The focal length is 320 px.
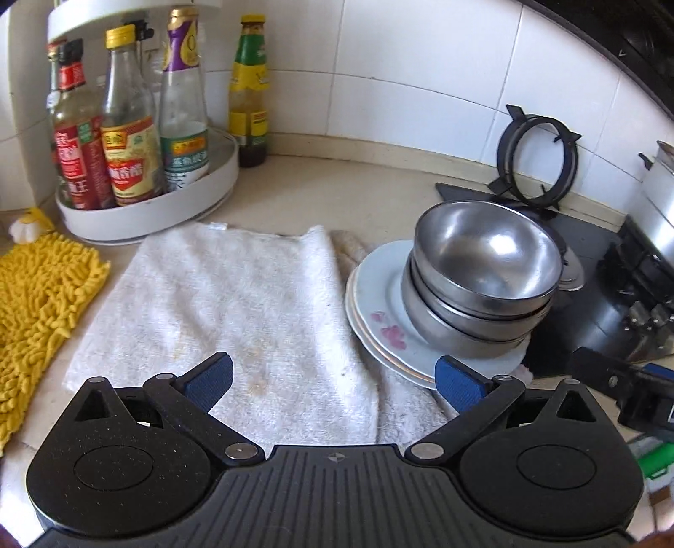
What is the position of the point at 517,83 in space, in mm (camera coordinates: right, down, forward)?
(367, -411, 460)

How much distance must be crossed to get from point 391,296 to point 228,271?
0.561ft

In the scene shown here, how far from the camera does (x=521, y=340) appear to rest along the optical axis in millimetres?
207

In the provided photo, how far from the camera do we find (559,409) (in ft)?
0.223

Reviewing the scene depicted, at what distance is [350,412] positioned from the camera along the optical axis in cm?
22.7

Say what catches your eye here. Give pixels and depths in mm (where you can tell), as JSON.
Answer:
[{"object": "yellow mop cloth", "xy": [38, 303]}, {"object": "yellow-capped bottle", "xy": [248, 88], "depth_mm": 419}, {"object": "white towel", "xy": [236, 303], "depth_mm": 290}]

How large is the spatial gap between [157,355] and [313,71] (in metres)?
0.521

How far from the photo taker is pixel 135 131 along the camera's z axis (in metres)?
0.265

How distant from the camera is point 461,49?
0.428m

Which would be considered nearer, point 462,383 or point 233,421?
point 462,383

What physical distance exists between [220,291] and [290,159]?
366 mm

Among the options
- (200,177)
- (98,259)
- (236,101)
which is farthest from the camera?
(236,101)

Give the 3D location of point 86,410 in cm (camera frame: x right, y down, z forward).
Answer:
(-7.2, 3.6, 6.5)

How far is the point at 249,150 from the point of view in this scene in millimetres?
499

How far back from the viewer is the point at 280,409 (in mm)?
223

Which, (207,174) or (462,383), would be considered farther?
(207,174)

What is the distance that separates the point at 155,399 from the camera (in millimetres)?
76

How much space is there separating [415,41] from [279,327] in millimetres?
536
